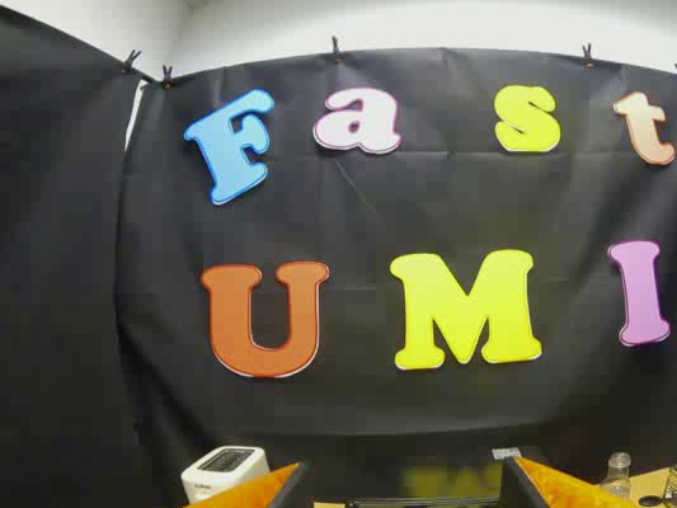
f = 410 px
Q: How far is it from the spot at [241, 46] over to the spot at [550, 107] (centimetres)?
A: 99.0 cm.
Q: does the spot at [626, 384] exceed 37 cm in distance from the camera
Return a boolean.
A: True
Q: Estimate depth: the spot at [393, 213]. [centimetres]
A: 95.4 cm.
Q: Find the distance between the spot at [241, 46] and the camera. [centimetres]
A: 117.3 cm.
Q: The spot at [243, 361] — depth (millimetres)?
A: 902 mm.
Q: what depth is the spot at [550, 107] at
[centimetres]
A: 95.6 cm.
